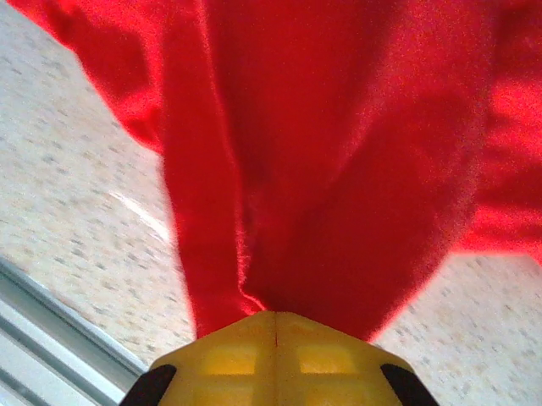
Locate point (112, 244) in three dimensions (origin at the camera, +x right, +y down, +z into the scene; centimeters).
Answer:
(-9.5, 2.2, 19.5)

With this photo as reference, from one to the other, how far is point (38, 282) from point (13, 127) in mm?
95

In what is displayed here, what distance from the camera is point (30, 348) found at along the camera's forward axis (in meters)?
0.207

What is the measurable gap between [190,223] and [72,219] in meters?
0.081

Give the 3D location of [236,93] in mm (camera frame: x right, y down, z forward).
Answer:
(-17, -53, 155)

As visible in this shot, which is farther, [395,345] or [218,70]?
[395,345]

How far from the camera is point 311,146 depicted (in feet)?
0.497

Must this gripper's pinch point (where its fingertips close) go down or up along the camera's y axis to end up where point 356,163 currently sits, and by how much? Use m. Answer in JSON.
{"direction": "up", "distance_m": 0.054}

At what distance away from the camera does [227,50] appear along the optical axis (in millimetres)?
152

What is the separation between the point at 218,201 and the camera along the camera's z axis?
0.543 feet

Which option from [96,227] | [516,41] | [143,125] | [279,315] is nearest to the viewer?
[279,315]

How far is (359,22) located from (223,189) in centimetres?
9.6

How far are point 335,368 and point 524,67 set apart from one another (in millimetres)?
139

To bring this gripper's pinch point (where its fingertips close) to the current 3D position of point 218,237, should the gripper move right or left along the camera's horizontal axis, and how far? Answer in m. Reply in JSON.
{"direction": "left", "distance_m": 0.028}

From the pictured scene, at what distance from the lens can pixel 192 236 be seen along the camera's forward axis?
0.561 feet

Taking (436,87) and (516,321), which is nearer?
(436,87)

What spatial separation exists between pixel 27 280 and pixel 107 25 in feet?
0.516

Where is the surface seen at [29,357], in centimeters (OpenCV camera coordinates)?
(-15.4, 9.6, 20.8)

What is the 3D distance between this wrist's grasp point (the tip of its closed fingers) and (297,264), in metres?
0.057

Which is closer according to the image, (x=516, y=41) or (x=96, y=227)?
(x=516, y=41)

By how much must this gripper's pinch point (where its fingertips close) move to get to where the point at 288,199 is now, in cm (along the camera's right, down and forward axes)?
(0.6, -3.8, 6.2)

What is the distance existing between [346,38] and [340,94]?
0.023 meters

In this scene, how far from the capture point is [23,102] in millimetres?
191

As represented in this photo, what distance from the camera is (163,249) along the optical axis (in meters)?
0.193

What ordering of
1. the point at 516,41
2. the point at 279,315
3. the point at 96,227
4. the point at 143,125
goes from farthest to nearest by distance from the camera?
the point at 96,227, the point at 143,125, the point at 516,41, the point at 279,315

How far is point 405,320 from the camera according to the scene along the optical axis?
0.185 meters

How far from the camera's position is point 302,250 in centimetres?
14.9
